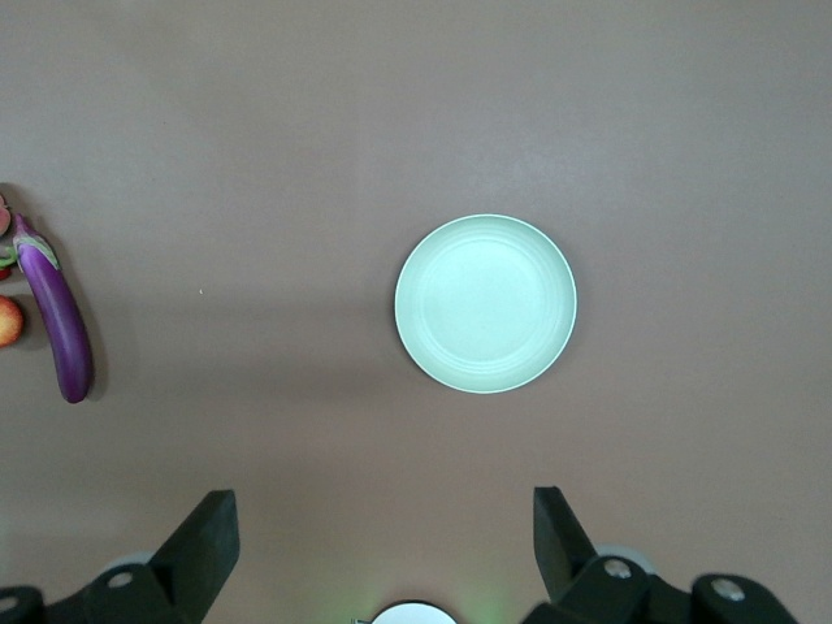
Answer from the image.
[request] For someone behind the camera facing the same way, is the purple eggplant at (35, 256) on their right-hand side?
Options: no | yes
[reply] no
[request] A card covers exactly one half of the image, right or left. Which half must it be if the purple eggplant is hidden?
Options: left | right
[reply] left
